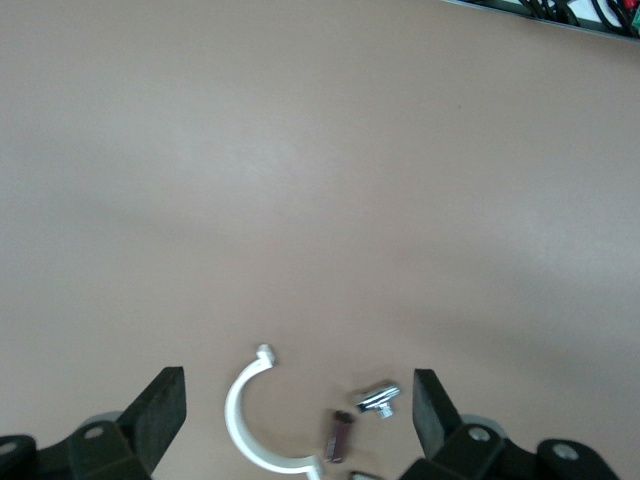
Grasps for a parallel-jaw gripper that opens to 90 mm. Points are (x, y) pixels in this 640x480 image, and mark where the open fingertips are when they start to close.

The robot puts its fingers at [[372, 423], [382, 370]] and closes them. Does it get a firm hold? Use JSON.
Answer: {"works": true}

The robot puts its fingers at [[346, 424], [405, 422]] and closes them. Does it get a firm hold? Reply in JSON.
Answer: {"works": false, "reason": "misses"}

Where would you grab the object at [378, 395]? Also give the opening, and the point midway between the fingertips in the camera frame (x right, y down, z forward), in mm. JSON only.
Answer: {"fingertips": [[377, 418], [381, 376]], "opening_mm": 61, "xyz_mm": [76, 208, 523]}

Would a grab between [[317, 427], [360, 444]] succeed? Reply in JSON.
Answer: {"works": true}

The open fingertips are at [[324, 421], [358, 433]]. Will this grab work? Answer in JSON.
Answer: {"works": true}

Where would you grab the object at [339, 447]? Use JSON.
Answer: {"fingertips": [[323, 429], [356, 438]]}

